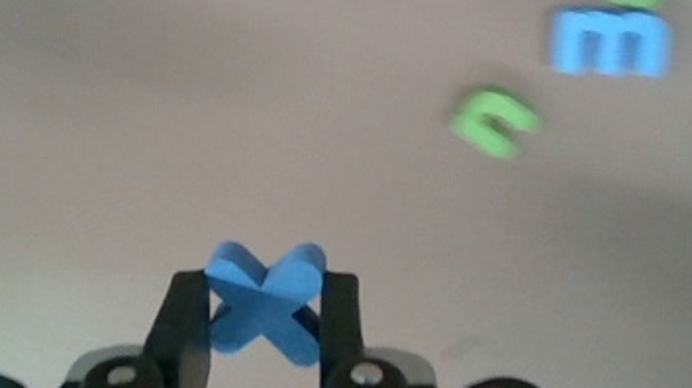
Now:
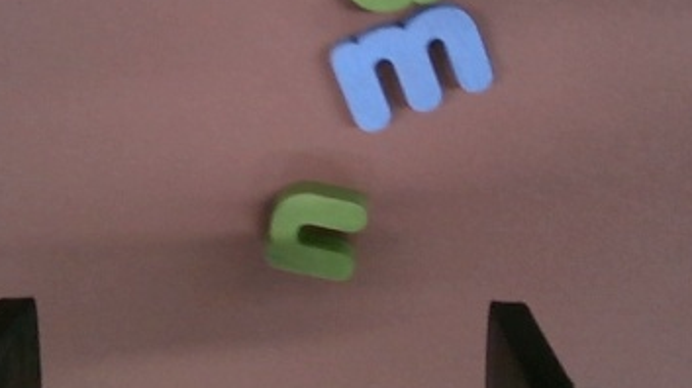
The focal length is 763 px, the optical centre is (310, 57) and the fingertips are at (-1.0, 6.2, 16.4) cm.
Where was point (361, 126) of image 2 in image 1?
[557, 66]
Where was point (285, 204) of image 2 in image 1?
[479, 96]
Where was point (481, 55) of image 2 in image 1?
[661, 54]
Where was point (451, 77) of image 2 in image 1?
[631, 61]
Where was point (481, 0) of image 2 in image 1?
[681, 20]
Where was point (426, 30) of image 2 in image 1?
[631, 24]
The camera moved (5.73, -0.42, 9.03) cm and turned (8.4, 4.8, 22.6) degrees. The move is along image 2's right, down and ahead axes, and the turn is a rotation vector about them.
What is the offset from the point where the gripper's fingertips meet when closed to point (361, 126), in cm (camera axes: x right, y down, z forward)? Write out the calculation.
Match in image 1: (557, 66)
Lens distortion: small
Corrected for the turn = (557, 66) rotated by (-8.4, -4.8, -22.6) degrees = (497, 92)
Shift in x = 497 - 361 = 136 px
Pixels from centre = 497 - 310 = 187 px
Depth = (focal length * move right - pixels from centre * move ahead) / shift = (763 * 5.73 - 187 * 9.03) / 136 = (4371.99 - 1688.61) / 136 = 2683.38 / 136 = 19.7 cm
Right of the camera = (x - centre x) * depth / focal length = (361 - 310) * 19.7 / 763 = 1.3 cm
Down from the camera = (y - centre y) * depth / focal length = (126 - 57) * 19.7 / 763 = 1.8 cm
From the fingertips = (right, down, depth) - fingertips = (1.3, 1.8, 19.7) - (-1.0, 6.2, 16.4) = (2.3, -4.4, 3.3) cm
Between the fingers? no
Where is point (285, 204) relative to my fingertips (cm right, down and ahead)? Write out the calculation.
Match in image 1: (479, 96)
Lens distortion: small
Corrected for the turn = (479, 96) rotated by (-8.4, -4.8, -22.6) degrees = (440, 150)
Shift in x = 440 - 285 = 155 px
Pixels from centre = 440 - 310 = 130 px
Depth = (focal length * move right - pixels from centre * move ahead) / shift = (763 * 5.73 - 130 * 9.03) / 155 = (4371.99 - 1173.9) / 155 = 3198.09 / 155 = 20.6 cm
Right of the camera = (x - centre x) * depth / focal length = (285 - 310) * 20.6 / 763 = -0.7 cm
Down from the camera = (y - centre y) * depth / focal length = (204 - 57) * 20.6 / 763 = 4.0 cm
From the fingertips = (right, down, depth) - fingertips = (-0.7, 4.0, 20.6) - (-1.0, 6.2, 16.4) = (0.3, -2.2, 4.2) cm
Between the fingers? no
